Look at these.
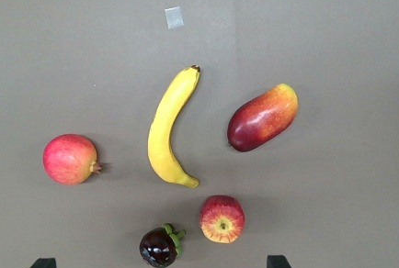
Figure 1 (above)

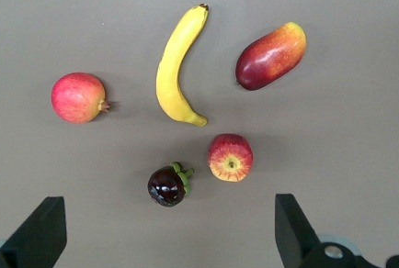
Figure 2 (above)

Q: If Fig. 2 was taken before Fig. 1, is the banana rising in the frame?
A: no
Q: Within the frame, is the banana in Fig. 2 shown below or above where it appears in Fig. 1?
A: above
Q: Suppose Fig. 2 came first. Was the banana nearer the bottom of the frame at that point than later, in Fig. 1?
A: no
